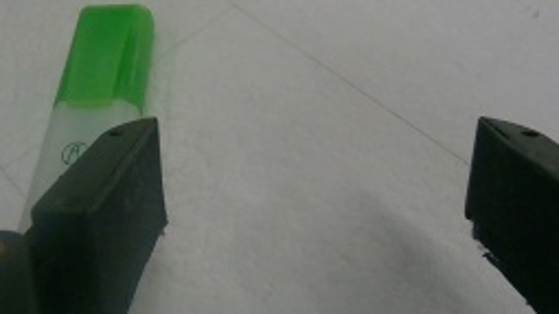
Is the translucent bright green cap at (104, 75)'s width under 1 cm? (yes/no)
no
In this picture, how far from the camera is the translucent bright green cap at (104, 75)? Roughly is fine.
14 cm
